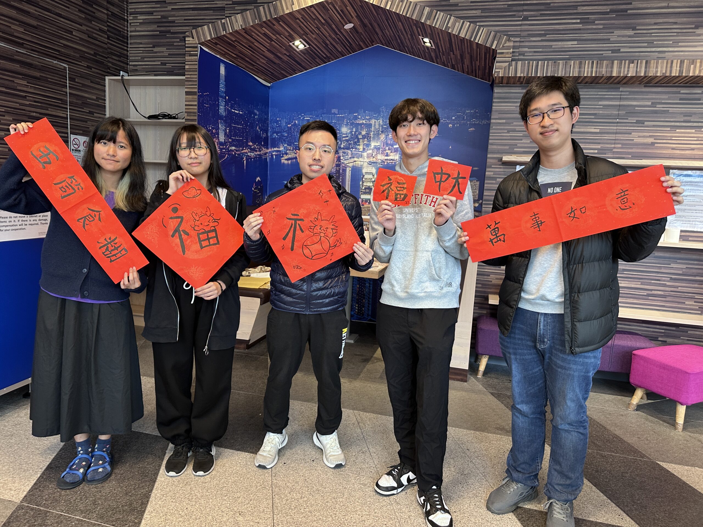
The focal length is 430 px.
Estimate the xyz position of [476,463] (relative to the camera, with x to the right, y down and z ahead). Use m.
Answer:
(0.60, 0.96, 2.08)

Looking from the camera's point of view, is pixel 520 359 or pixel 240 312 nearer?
pixel 520 359

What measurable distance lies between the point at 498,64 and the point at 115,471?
3.33 metres

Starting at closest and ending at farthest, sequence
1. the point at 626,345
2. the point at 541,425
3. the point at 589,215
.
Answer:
1. the point at 589,215
2. the point at 541,425
3. the point at 626,345

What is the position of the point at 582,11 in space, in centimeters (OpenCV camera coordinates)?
(166, -182, 313)

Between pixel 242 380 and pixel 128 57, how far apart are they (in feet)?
10.8

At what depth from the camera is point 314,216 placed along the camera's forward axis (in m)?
1.71

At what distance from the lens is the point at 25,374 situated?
2.43 meters

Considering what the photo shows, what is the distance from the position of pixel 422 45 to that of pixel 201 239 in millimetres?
2843

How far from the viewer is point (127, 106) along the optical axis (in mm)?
4121

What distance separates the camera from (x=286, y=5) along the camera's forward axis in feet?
10.3

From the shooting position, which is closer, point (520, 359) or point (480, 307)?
point (520, 359)

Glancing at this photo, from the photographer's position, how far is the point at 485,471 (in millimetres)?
2018

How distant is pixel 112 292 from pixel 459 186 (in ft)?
4.71

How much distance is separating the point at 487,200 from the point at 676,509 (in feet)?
7.12

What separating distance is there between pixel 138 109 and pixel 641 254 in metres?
4.22

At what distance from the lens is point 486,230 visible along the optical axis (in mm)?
1583

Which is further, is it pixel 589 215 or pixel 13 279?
pixel 13 279

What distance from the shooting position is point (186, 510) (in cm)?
165

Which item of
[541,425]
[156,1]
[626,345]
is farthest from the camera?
[156,1]

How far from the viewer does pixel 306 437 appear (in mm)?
2248

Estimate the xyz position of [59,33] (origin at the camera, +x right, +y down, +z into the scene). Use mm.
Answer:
(-2296, -1810, 3414)

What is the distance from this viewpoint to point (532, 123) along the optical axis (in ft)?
4.90
